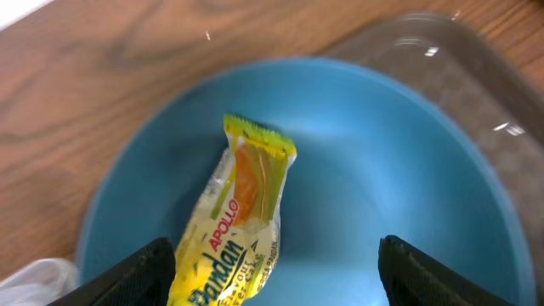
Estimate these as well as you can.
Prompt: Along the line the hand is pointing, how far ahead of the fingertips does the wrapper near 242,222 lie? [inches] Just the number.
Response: 2.1

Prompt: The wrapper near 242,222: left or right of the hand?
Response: left

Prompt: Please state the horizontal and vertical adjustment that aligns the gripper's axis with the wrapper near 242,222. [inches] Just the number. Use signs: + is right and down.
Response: -0.7, 1.3

